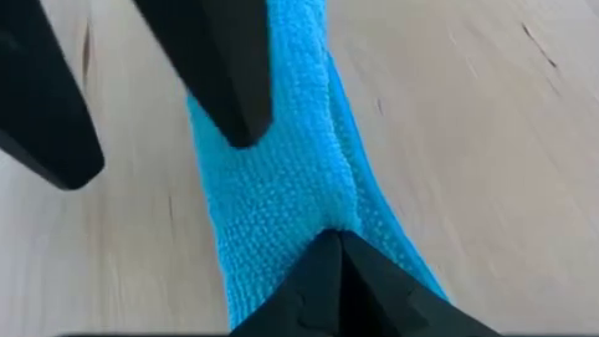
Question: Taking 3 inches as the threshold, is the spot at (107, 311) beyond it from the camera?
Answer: Yes.

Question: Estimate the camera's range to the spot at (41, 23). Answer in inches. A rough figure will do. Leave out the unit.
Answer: 3

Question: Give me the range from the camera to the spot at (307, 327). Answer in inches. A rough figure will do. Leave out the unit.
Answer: 2

